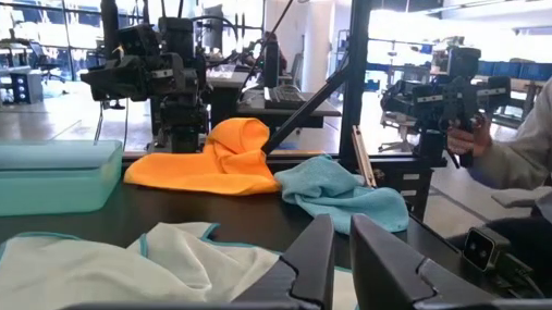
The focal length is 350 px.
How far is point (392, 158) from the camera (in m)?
0.96
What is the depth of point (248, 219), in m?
0.53
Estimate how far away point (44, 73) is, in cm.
412.6
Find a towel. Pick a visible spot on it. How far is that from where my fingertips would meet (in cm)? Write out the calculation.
Where the fingertips would meet: at (343, 232), depth ~ 11.0 cm
Towel: at (227, 171), depth ~ 66.7 cm
Forward = object depth - fingertip depth = 66.7 - 11.0 = 55.7 cm
Right of the fingertips ~ -16.9 cm
Down from the fingertips ~ -1.7 cm
Total distance = sqrt(forward**2 + right**2 + down**2) = sqrt(55.7**2 + (-16.9)**2 + (-1.7)**2) = 58.2 cm
